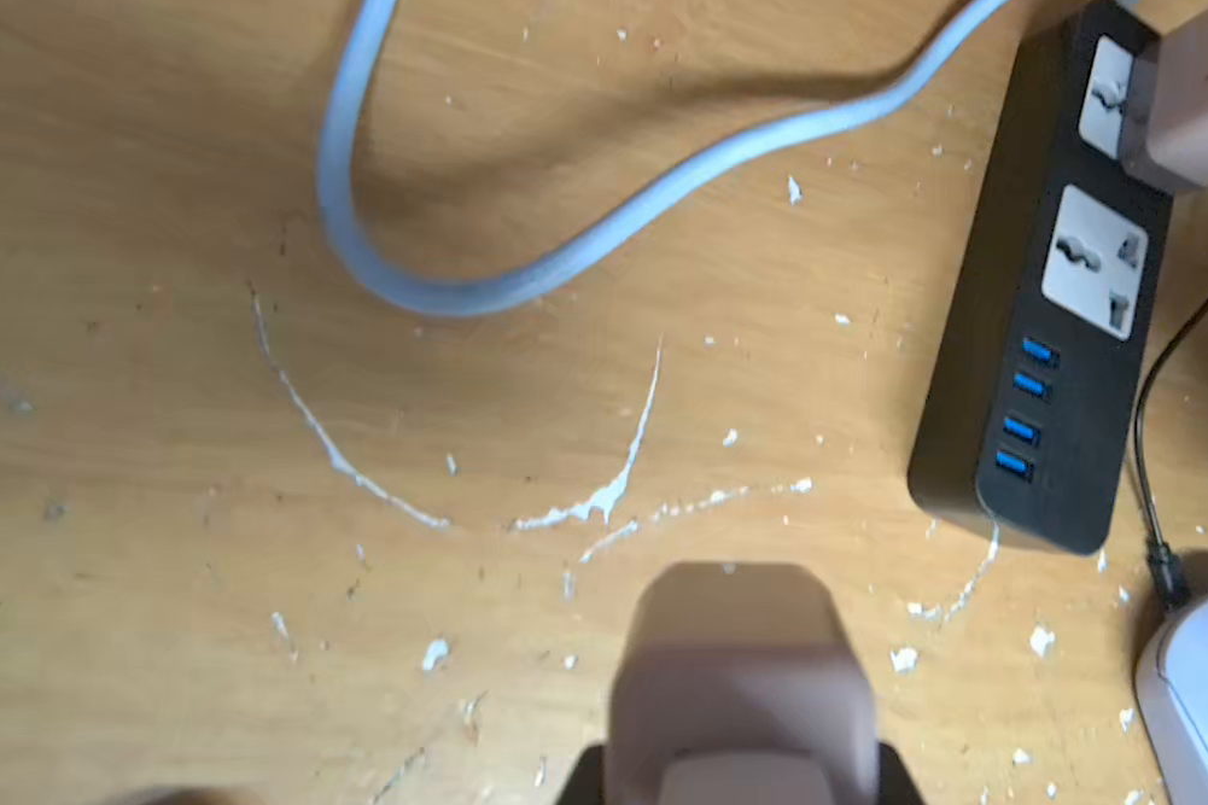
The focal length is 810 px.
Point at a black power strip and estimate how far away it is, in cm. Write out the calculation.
Location: (1020, 445)
Endpoints: (1002, 529), (1115, 4)
Size in the image = sqrt((1115 - 1002)^2 + (529 - 4)^2) = 537 px
True size: about 15.6 cm
Depth = focal length * true size / size in the image = 810 * 15.6 / 537 = 23.5 cm
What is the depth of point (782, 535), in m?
0.23
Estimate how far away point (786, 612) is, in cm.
8.9
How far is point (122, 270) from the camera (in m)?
0.18
